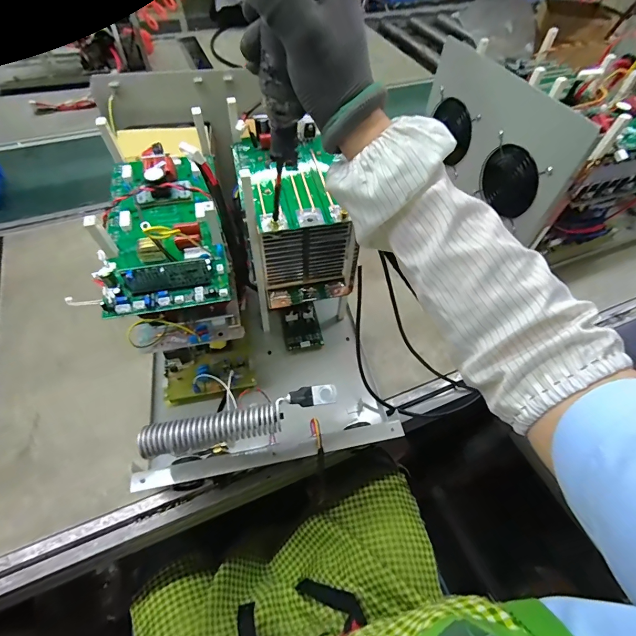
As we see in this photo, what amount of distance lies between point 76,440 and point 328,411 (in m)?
0.356

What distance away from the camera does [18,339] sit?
0.586 m

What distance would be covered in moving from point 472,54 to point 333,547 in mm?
788

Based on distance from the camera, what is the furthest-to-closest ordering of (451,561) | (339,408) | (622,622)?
(451,561) > (339,408) > (622,622)

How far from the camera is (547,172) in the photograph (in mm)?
515

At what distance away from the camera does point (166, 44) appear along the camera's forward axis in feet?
4.100

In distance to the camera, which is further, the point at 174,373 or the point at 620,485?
the point at 174,373

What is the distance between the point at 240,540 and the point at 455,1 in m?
2.318

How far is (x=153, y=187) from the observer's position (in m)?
0.410

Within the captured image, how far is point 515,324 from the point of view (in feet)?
0.832

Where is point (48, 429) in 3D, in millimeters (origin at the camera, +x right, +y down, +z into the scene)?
(-376, 155, 510)

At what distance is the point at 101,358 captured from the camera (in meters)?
0.579

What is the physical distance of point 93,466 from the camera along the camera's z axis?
0.492m

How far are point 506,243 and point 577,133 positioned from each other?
0.338 meters

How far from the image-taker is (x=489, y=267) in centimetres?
25.4

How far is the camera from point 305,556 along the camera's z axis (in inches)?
23.13

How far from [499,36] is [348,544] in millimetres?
1304

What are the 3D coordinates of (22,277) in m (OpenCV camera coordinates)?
(-0.521, -0.072, 0.646)

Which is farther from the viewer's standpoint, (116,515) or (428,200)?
(116,515)

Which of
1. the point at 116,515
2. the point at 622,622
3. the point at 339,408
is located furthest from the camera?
the point at 339,408

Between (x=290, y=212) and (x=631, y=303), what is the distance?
0.700m

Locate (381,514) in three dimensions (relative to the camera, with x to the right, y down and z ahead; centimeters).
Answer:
(10.2, 31.3, 58.3)

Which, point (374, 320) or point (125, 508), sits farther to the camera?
point (374, 320)
